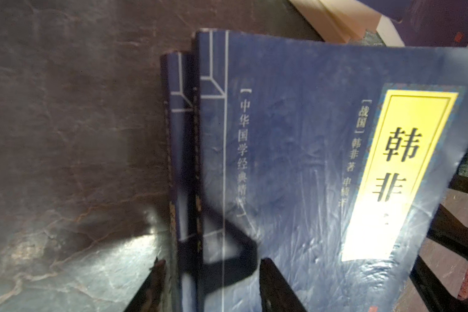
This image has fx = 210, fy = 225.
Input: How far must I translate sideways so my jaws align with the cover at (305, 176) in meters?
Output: 0.043 metres right
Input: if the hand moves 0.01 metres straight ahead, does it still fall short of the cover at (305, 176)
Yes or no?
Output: yes
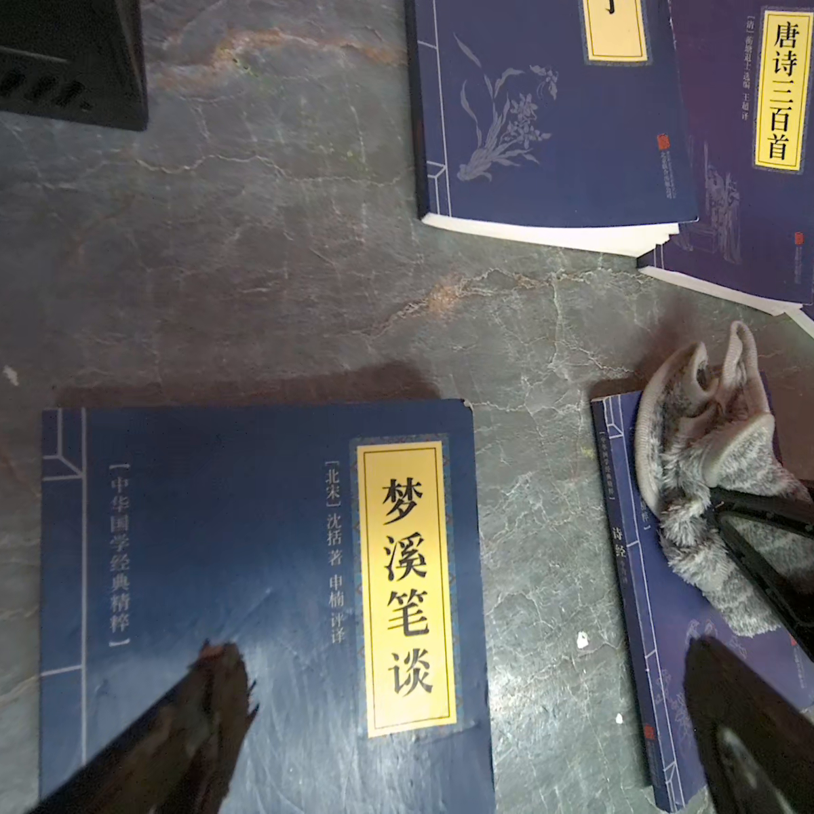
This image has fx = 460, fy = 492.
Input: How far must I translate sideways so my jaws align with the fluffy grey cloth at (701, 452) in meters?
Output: 0.110 metres right
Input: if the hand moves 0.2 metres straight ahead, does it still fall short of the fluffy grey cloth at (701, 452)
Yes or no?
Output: no
